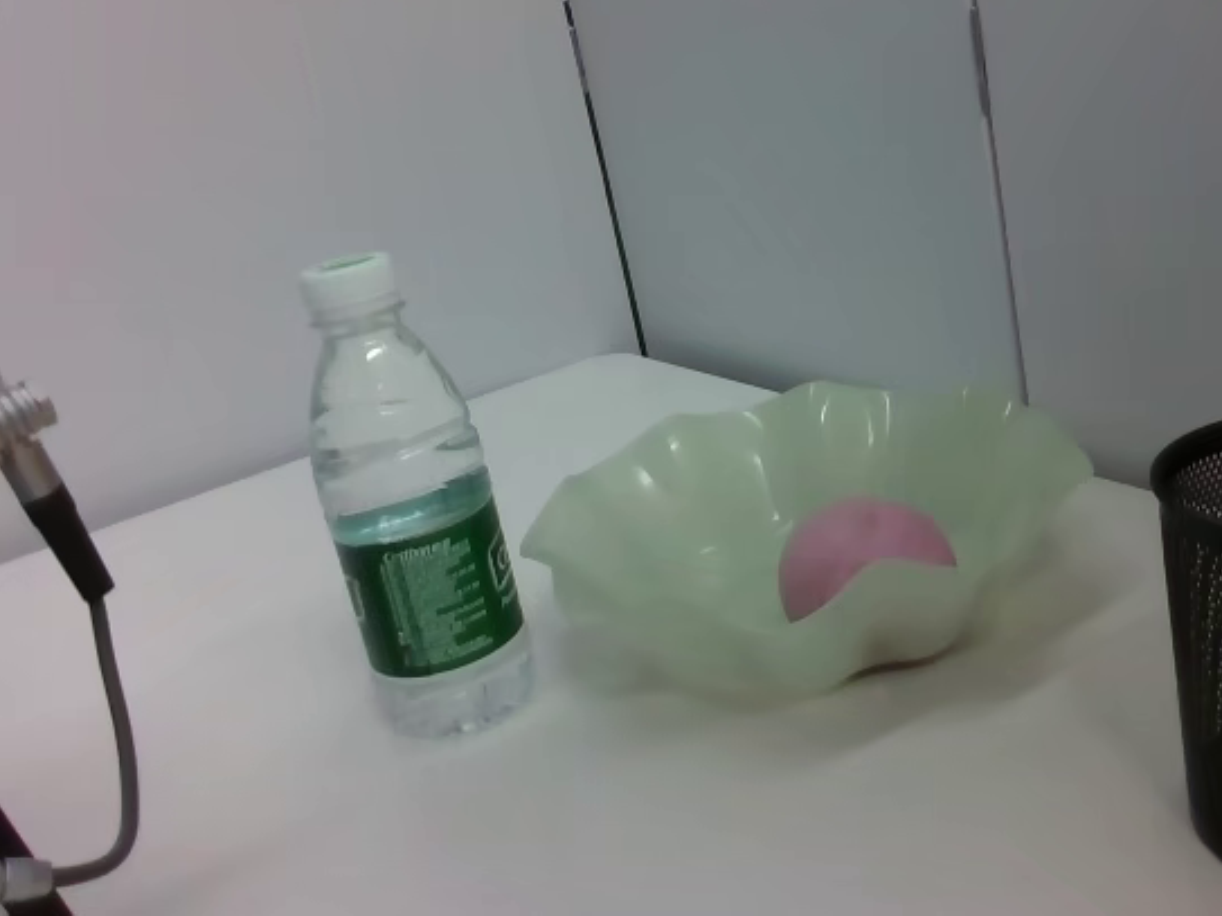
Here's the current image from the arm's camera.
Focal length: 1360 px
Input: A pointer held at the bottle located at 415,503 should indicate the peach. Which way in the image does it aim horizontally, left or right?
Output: Right
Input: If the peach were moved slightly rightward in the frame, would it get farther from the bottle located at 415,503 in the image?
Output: Yes
